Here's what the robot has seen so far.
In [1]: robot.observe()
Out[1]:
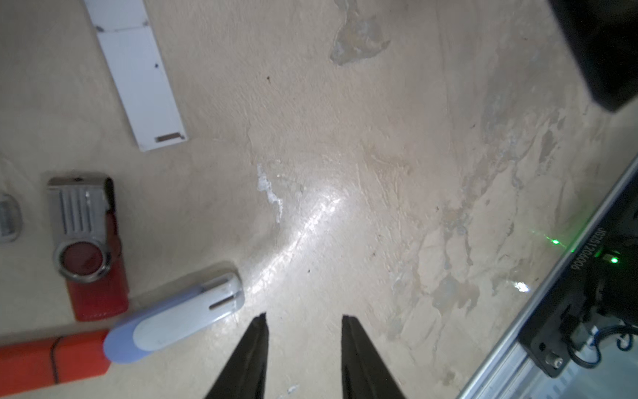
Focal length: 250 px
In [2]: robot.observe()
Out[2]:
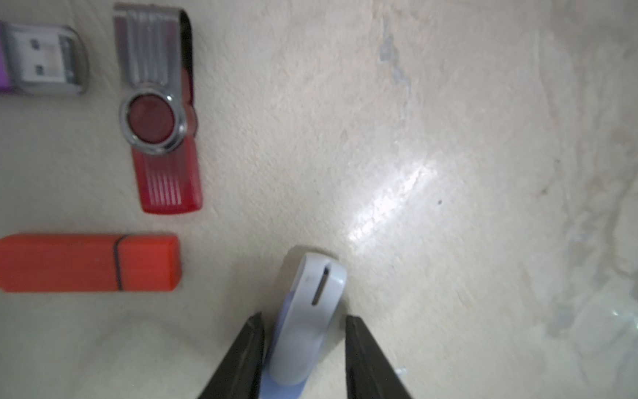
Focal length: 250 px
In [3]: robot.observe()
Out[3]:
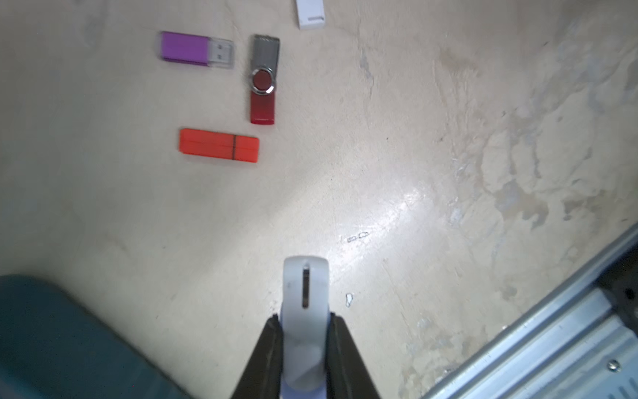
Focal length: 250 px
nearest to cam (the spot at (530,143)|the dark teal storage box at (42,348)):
dark teal storage box at (42,348)
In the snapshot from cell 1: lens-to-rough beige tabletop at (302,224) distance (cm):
13
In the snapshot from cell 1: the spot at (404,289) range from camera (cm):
17
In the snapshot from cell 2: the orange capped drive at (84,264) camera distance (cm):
7
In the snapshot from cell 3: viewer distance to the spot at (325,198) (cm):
18
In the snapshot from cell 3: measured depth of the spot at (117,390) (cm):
16
